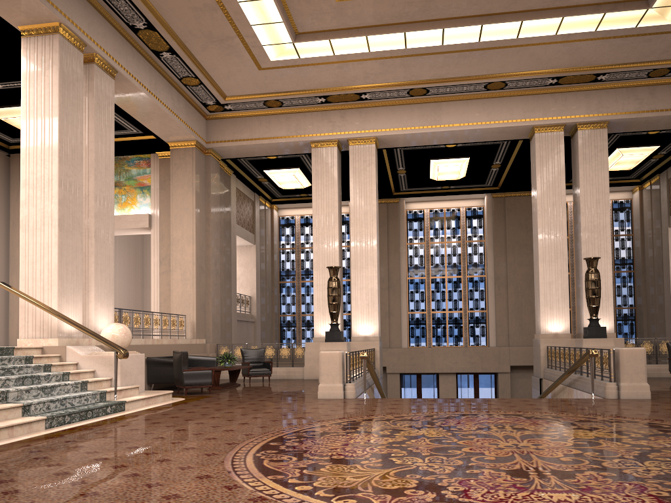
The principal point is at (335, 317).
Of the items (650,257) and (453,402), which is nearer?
(453,402)

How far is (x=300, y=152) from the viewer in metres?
16.4

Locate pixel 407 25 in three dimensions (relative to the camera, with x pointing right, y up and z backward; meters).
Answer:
(1.48, 5.97, -11.80)

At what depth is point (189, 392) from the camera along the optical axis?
1149 centimetres

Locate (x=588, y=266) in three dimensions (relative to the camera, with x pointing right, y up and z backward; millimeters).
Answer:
(5734, 1170, -13105)

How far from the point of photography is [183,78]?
13.6 meters

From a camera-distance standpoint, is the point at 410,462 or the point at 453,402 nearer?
the point at 410,462

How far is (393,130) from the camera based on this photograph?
15.0 metres

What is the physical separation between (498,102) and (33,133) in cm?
1073

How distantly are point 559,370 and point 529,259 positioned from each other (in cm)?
896

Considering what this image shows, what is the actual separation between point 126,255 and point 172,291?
28.3ft

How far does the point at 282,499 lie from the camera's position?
3617 mm

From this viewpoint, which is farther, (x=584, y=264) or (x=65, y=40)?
(x=584, y=264)

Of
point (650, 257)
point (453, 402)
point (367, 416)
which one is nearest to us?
point (367, 416)

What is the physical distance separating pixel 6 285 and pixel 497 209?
16984 millimetres

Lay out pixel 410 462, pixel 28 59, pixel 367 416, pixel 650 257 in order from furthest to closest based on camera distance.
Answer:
pixel 650 257
pixel 28 59
pixel 367 416
pixel 410 462

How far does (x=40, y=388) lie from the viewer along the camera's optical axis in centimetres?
753

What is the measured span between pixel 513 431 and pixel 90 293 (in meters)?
7.88

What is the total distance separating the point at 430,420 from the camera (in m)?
7.10

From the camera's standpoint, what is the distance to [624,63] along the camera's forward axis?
43.8 ft

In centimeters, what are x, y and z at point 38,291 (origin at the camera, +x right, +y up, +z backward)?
(-489, 43, -952)

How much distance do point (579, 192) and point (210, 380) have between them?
1016 cm

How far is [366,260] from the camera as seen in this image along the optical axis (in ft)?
49.9
